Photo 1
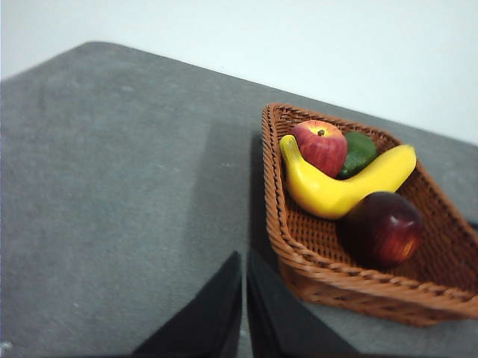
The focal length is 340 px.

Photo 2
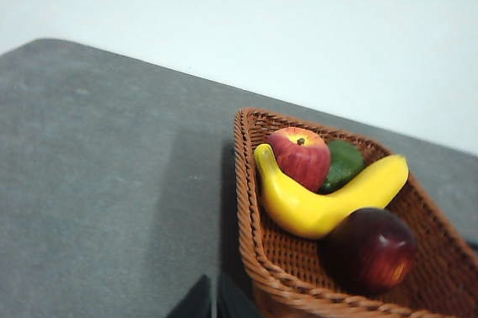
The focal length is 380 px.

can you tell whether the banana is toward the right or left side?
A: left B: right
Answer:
B: right
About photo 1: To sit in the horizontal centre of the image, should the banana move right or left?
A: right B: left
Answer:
B: left
